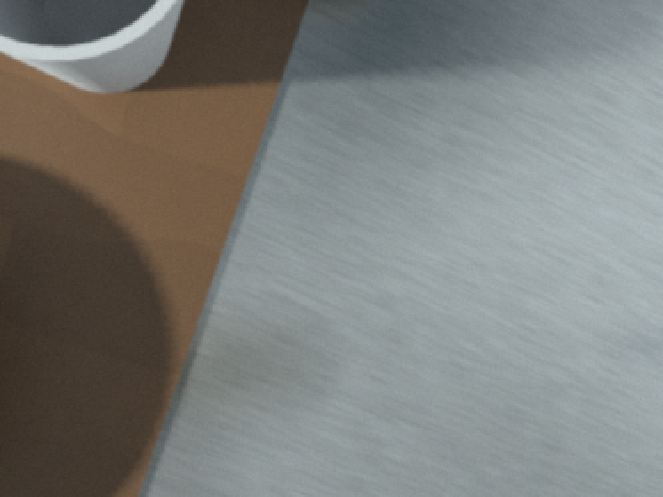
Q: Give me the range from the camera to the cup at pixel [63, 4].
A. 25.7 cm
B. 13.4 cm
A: A. 25.7 cm
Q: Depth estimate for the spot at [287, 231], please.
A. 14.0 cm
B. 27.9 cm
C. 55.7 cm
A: B. 27.9 cm
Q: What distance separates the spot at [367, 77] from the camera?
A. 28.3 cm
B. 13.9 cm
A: A. 28.3 cm
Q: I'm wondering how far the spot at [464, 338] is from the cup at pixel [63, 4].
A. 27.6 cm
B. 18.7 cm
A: B. 18.7 cm
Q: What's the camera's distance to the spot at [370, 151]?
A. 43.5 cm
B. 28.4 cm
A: B. 28.4 cm
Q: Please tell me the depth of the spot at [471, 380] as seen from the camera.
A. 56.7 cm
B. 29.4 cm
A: B. 29.4 cm
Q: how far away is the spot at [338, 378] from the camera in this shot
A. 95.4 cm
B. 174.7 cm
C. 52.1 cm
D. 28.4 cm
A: D. 28.4 cm
